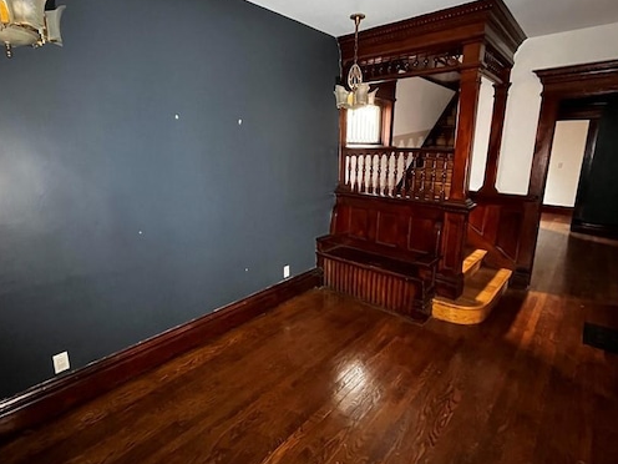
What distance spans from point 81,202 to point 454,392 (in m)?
2.53

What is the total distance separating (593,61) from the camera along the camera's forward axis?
10.0 ft

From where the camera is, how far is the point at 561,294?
3.66m

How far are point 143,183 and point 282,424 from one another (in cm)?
165

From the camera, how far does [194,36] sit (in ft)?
6.95

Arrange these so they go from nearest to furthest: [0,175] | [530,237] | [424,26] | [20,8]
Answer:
[20,8]
[0,175]
[424,26]
[530,237]

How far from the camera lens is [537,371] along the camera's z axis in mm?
2399

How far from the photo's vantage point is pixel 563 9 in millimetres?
2588

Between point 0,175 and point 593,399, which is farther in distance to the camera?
point 593,399

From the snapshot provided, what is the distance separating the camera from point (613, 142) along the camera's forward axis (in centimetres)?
591

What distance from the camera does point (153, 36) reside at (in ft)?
6.28

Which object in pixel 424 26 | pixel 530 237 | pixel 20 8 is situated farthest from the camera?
pixel 530 237

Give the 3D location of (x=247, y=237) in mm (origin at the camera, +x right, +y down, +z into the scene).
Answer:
(-540, 40, 2803)

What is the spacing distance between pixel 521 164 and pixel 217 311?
11.5 ft

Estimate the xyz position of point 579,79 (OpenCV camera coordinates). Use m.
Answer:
(2.59, -1.47, 3.14)

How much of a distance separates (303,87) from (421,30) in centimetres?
113

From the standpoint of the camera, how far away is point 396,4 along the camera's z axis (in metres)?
2.45

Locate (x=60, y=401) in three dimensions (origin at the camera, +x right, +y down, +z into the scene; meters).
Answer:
(-1.42, 0.95, 1.86)

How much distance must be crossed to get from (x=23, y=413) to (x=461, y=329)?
3.06m

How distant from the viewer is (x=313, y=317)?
303cm

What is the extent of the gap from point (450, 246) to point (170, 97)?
259 cm

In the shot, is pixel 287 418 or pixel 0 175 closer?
pixel 0 175
